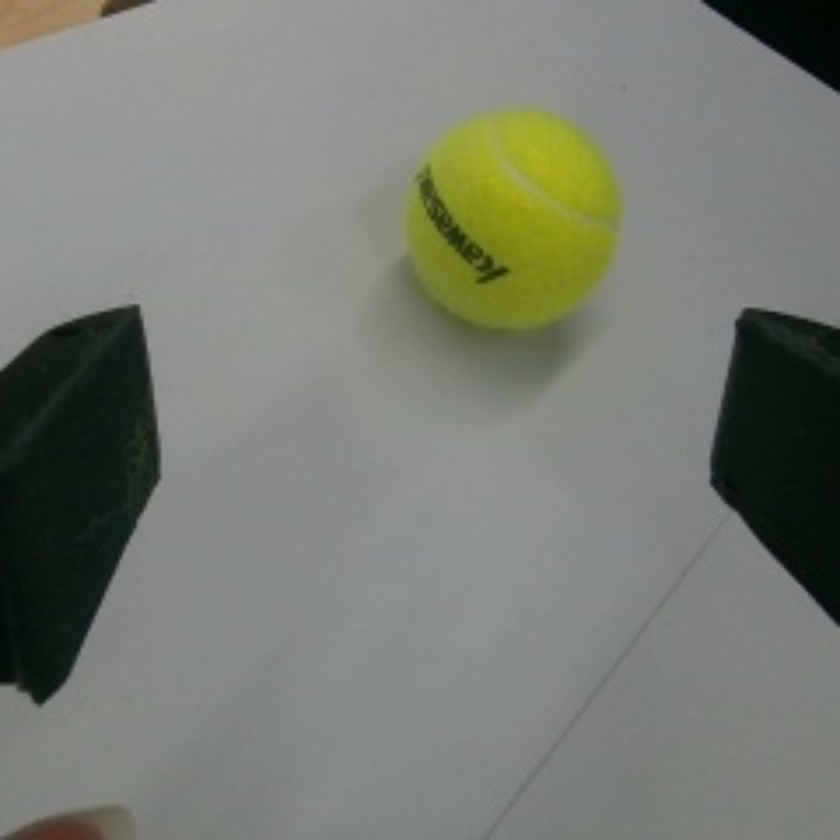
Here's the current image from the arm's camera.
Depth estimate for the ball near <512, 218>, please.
Around 211 millimetres

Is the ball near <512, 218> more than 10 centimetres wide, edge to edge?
No

